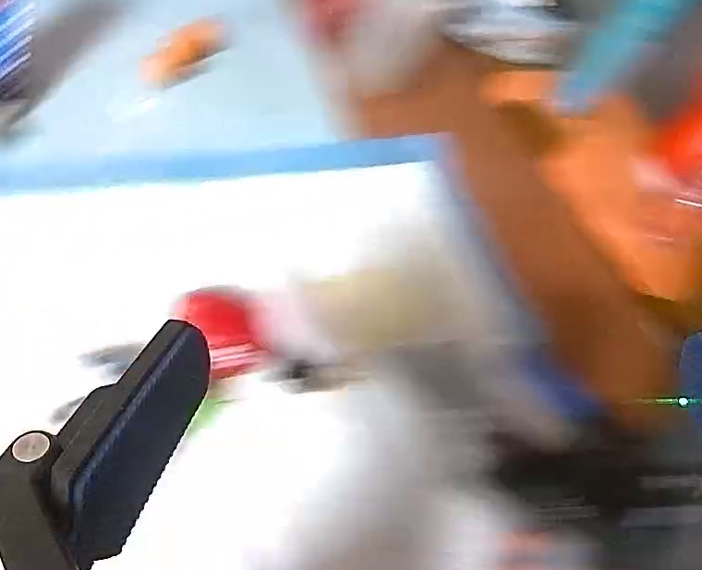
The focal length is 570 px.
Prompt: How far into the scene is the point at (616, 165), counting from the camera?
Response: 72.2 cm

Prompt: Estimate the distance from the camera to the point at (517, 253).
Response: 56.3 cm

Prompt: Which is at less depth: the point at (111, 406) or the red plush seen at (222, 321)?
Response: The point at (111, 406)

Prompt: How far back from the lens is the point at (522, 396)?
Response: 47.1 cm

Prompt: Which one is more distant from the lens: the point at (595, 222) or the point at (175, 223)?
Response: The point at (595, 222)

